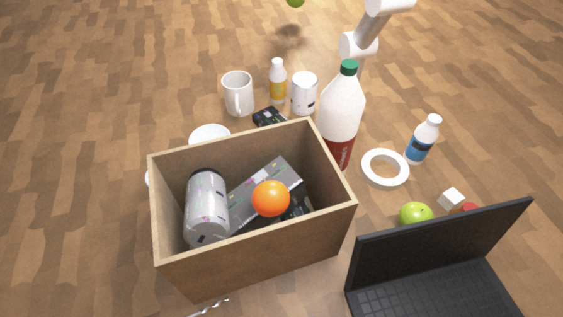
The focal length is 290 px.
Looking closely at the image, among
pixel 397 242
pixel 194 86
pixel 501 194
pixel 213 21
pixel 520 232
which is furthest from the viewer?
pixel 213 21

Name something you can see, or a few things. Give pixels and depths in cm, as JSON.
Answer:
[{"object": "bottle", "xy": [278, 82], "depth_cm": 84.5}]

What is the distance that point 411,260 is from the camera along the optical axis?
0.53 m

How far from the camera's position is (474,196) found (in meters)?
0.71

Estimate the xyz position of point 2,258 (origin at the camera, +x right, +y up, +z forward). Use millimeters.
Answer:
(-584, -209, 616)

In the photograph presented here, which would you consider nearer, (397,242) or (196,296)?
(397,242)

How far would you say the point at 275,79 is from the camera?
0.84m

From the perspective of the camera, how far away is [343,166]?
0.69 metres

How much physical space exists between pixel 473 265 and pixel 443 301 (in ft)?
0.35

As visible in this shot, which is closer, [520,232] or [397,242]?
[397,242]

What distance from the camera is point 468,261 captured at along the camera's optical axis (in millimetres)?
598

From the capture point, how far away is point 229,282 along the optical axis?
1.726ft

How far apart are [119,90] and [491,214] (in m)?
1.03

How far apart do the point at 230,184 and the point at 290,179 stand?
161mm

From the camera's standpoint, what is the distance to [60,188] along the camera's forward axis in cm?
72.4

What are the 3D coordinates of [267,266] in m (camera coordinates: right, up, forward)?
(-0.025, -0.193, 0.529)

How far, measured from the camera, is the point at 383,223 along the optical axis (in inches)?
26.10

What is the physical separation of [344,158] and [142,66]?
801mm
